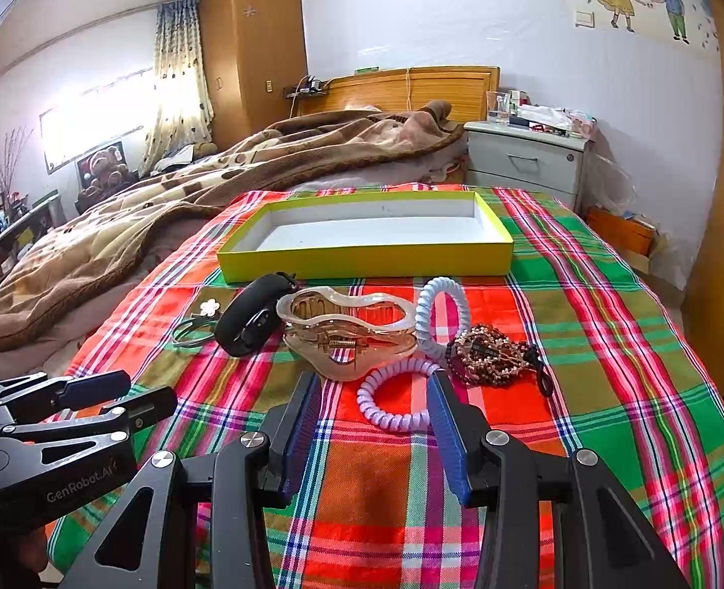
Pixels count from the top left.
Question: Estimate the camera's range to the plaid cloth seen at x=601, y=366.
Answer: Somewhere near 16.4 cm.

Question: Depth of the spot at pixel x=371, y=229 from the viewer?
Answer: About 35.9 cm from the camera.

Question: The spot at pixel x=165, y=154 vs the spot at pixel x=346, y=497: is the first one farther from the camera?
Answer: yes

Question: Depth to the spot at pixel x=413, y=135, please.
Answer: Roughly 89.9 cm from the viewpoint.

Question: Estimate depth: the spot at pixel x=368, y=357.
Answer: 18.1 cm from the camera.

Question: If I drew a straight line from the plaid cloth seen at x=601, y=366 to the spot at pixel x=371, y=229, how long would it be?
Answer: 27.9 cm

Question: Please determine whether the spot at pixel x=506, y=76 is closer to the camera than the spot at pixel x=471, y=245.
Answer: no

